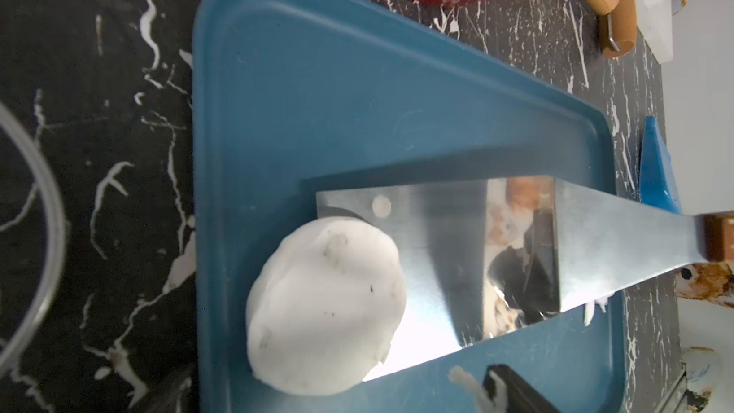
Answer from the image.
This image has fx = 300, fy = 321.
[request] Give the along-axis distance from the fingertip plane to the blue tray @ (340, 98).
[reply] Around 7.3 centimeters.
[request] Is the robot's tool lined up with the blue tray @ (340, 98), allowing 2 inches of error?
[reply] No.
